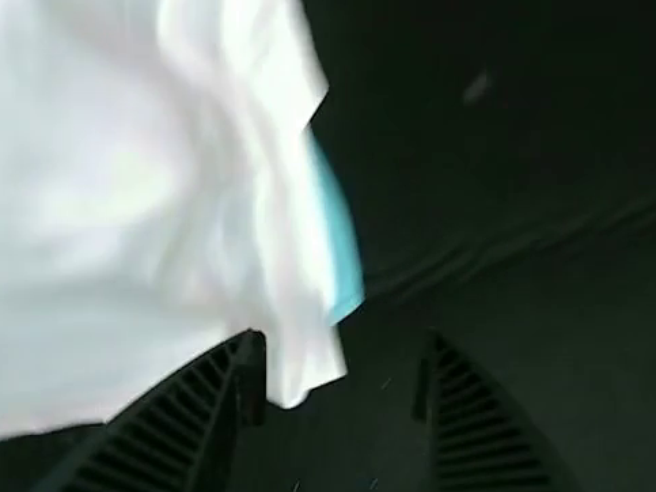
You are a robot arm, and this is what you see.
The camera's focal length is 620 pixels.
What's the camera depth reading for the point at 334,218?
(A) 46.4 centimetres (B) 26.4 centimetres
(B) 26.4 centimetres
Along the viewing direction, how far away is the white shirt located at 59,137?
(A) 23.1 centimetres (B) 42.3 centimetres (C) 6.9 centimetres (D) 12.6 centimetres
(A) 23.1 centimetres
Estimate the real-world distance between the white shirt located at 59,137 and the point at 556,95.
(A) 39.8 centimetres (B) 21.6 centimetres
(B) 21.6 centimetres
